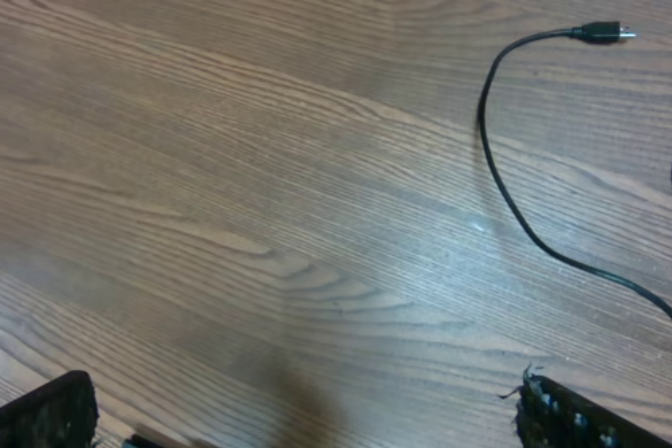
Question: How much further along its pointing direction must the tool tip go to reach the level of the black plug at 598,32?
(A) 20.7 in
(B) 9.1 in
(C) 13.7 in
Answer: C

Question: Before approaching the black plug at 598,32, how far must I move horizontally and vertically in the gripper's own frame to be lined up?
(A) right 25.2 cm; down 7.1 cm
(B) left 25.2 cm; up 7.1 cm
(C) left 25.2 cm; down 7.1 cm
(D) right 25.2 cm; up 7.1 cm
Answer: D

